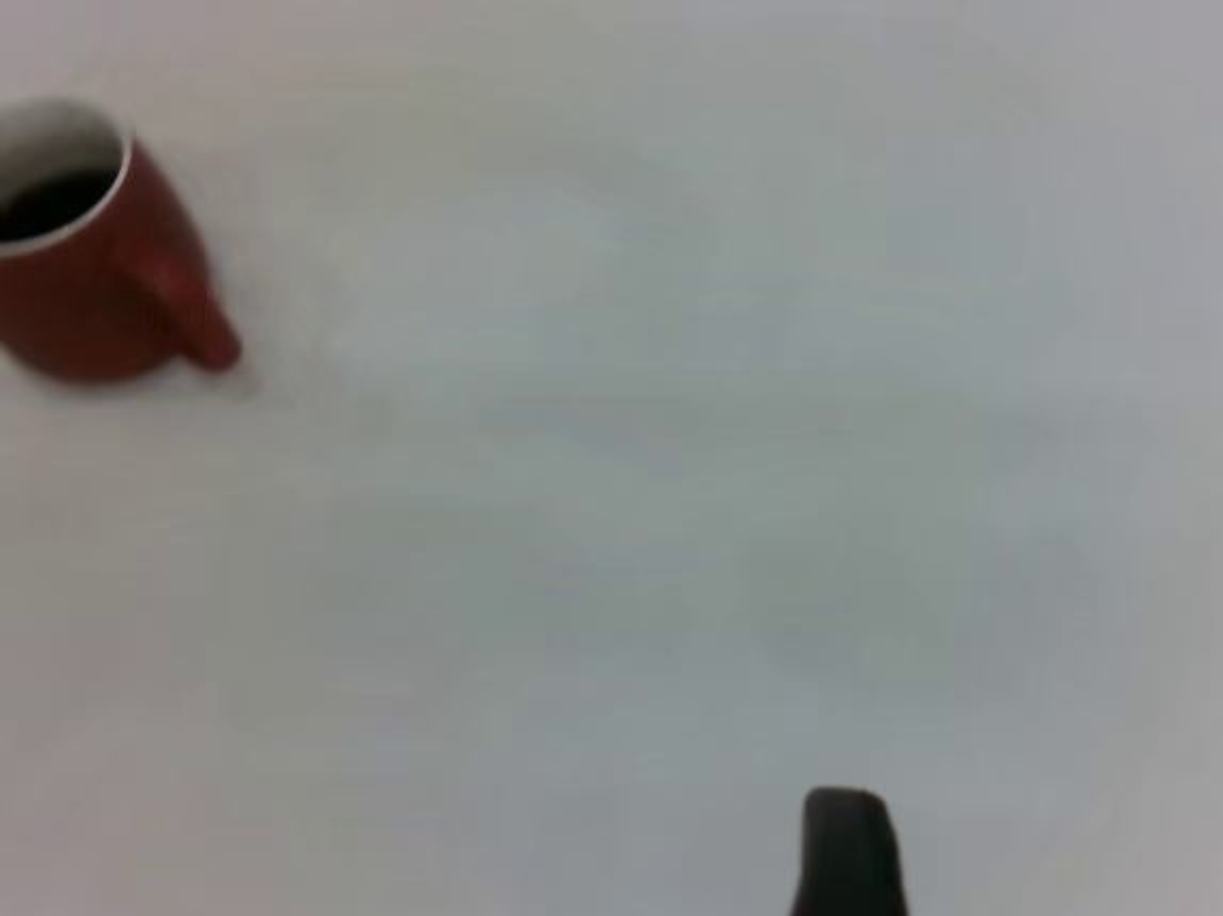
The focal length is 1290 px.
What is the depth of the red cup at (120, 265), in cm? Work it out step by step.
True span ≈ 10.6 cm
Edge pixels: (120, 126), (120, 380)
Span in the image = 380 - 126 = 254 px
Depth = focal length · true span / span in the image = 1290 · 10.6 / 254 = 53.8 cm
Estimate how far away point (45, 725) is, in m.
0.493
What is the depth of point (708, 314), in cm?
58.5
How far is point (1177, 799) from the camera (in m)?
0.485
